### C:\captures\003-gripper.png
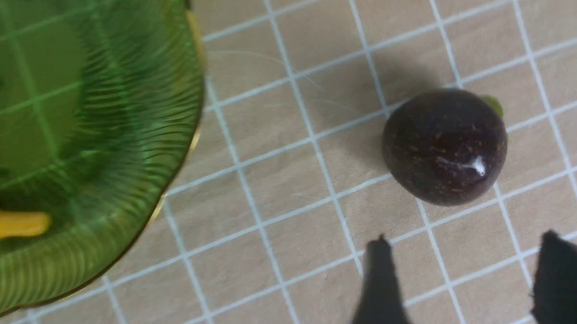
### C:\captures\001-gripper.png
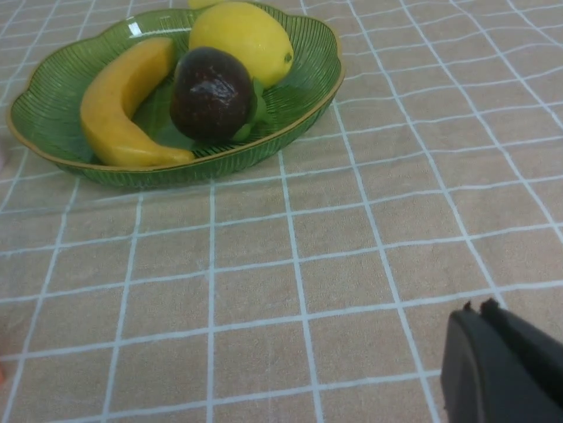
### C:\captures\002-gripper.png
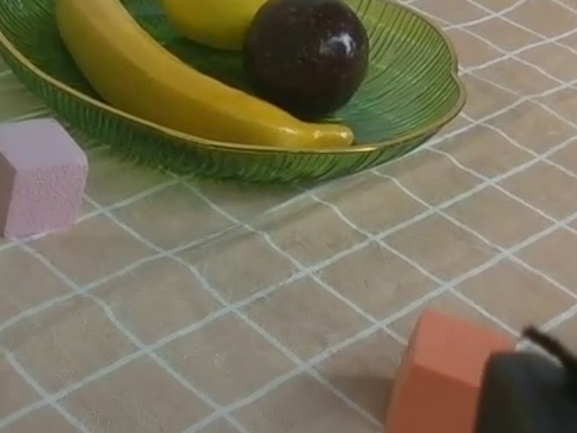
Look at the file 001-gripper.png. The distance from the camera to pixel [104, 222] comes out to 345 millimeters.
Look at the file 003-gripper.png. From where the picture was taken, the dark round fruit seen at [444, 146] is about 227 millimeters away.
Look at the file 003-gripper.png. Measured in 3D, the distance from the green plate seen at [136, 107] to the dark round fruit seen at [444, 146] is 183 millimeters.
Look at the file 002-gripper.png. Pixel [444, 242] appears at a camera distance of 605 millimeters.
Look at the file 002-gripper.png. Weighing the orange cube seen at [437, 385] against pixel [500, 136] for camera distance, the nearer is the orange cube seen at [437, 385].
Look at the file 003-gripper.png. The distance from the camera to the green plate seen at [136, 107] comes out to 273 millimeters.
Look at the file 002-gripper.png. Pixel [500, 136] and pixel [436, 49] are 68 millimeters apart.
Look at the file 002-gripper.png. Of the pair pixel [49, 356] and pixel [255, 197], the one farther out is pixel [255, 197].
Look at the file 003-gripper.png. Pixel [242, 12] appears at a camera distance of 288 millimeters.
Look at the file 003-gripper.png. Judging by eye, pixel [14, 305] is 244 millimeters from the camera.
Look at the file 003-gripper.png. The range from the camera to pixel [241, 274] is 286 millimeters.
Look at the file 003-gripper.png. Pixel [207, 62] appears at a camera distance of 287 millimeters.
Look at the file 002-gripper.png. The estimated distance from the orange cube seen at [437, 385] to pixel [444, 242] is 155 millimeters.
